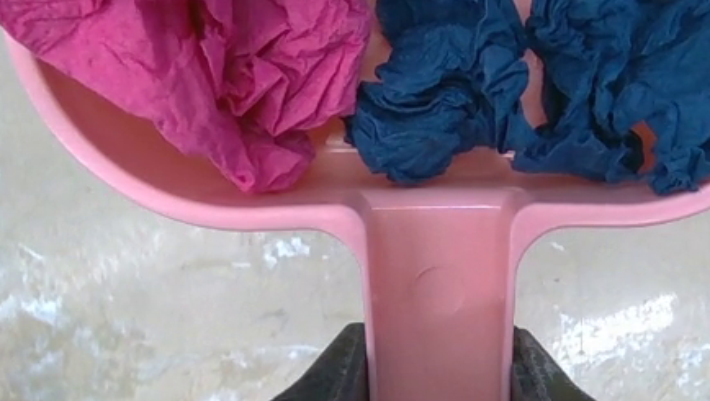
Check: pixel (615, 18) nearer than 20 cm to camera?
Yes
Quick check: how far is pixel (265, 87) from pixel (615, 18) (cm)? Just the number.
6.1
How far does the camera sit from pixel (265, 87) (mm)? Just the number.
120
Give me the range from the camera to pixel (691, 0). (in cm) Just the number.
12.1
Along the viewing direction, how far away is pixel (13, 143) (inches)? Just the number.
18.8
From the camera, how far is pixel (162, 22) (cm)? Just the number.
10.9
